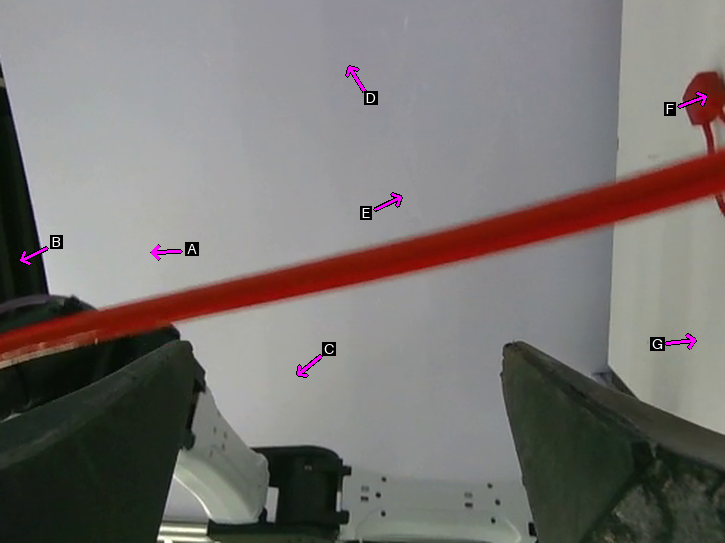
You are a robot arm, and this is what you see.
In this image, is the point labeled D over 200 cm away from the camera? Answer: no
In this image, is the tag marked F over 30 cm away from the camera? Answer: yes
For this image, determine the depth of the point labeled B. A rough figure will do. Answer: 216 cm
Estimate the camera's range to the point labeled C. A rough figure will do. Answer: 91 cm
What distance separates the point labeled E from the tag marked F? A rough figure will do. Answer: 44 cm
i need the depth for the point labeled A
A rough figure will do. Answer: 90 cm
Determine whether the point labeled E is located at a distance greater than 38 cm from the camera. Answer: yes
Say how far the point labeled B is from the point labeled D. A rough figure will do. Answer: 192 cm
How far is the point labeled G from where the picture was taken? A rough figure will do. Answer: 51 cm
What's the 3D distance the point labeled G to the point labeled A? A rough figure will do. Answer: 77 cm
